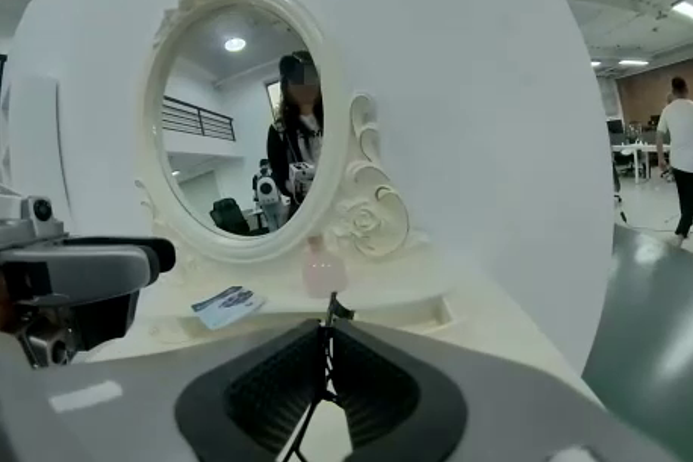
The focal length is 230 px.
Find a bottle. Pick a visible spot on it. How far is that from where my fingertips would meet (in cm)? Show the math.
Where the fingertips would meet: pixel (312, 313), depth ≈ 10.7 cm
Bottle: pixel (324, 270), depth ≈ 37.1 cm
Ahead = object depth - fingertip depth = 37.1 - 10.7 = 26.4 cm
Right of the fingertips ≈ 0.3 cm
Down from the fingertips ≈ 5.5 cm
Straight-line distance = √(ahead² + right² + down²) = √(26.4² + 0.3² + 5.5²) = 27.0 cm
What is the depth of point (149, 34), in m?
0.439
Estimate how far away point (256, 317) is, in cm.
36.8
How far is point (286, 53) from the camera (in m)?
0.428
